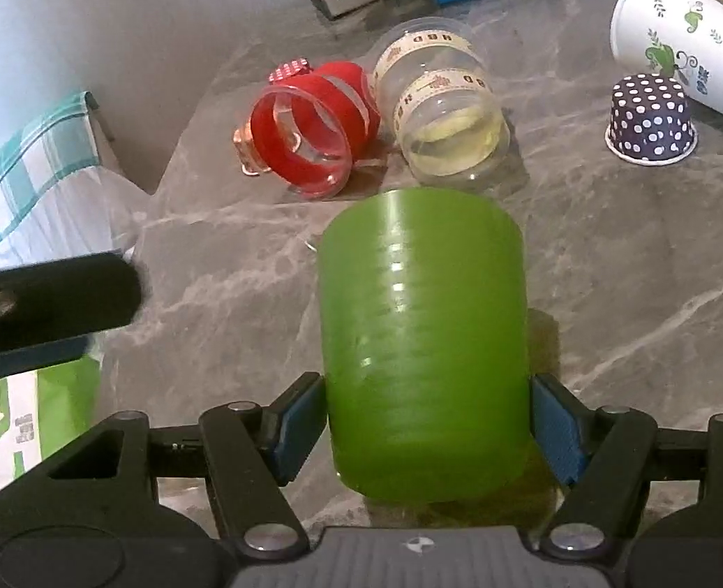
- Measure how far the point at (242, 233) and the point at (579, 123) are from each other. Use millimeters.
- It comes to 208 mm.
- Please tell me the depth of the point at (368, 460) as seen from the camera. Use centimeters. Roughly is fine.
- Estimated at 12 cm.
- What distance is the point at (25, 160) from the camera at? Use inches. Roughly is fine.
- Somewhere near 28 in.
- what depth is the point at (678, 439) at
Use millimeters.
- Around 81 mm.
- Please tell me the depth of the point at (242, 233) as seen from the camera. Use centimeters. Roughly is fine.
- Somewhere near 31 cm.
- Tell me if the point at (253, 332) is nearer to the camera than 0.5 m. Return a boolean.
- True
